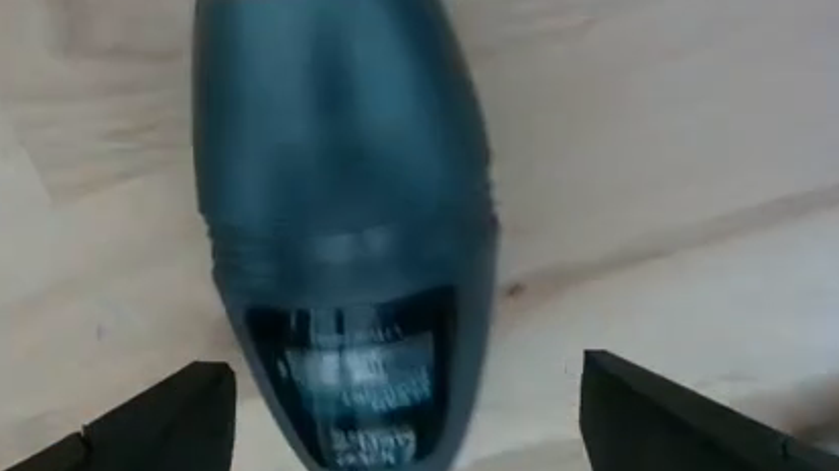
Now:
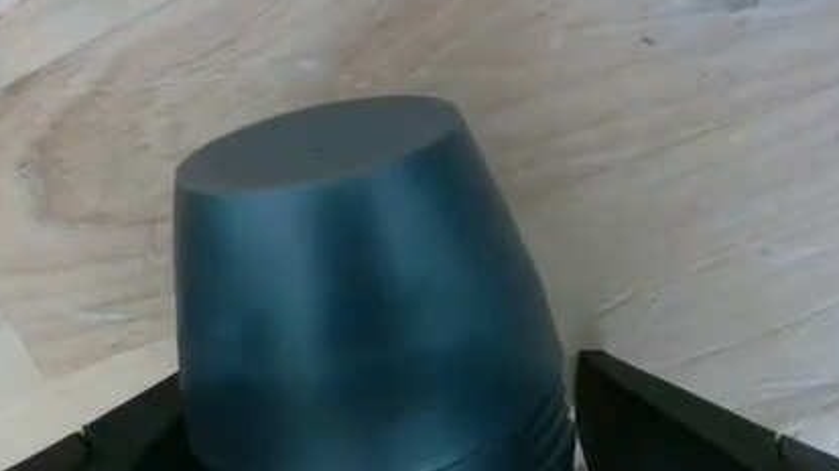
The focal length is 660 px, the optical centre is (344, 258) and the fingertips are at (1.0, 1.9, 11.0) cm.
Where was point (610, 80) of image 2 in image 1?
out of view
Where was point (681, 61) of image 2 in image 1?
out of view
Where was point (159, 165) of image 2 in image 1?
[177, 4]
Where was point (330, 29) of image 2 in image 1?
out of view
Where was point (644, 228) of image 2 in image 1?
[574, 84]
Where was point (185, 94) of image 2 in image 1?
out of view
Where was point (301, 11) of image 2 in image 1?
out of view
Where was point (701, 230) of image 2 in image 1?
[619, 89]
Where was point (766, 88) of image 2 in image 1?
out of view
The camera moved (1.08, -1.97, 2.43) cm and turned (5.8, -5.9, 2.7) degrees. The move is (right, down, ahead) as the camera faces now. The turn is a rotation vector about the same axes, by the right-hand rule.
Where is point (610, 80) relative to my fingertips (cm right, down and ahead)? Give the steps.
In image 1: out of view, so can't triangulate
Depth by eye ≈ 9.7 cm
Right of the camera = (x − centre x) × depth ÷ focal length = (610 − 344) × 9.7 ÷ 660 = 3.9 cm
Down from the camera = (y − centre y) × depth ÷ focal length = (80 − 258) × 9.7 ÷ 660 = -2.6 cm
Offset = (right, down, depth) − fingertips = (3.9, -2.6, 9.7) − (1.0, 1.9, 11.0) = (2.9, -4.5, -1.3) cm
Would the fingertips close on that exact spot? no
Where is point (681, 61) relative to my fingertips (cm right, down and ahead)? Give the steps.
In image 1: out of view, so can't triangulate
Depth by eye ≈ 9.4 cm
Right of the camera = (x − centre x) × depth ÷ focal length = (681 − 344) × 9.4 ÷ 660 = 4.8 cm
Down from the camera = (y − centre y) × depth ÷ focal length = (61 − 258) × 9.4 ÷ 660 = -2.8 cm
Offset = (right, down, depth) − fingertips = (4.8, -2.8, 9.4) − (1.0, 1.9, 11.0) = (3.8, -4.7, -1.6) cm
Would the fingertips close on that exact spot? no
